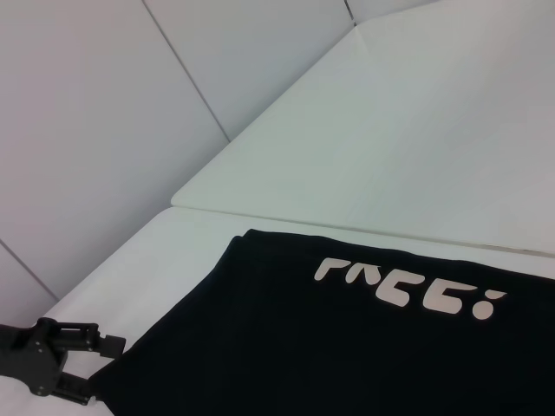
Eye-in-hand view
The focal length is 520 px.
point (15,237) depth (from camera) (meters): 0.746
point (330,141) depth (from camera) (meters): 0.711
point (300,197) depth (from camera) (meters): 0.632
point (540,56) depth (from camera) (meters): 0.617
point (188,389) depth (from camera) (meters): 0.450
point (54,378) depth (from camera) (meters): 0.500
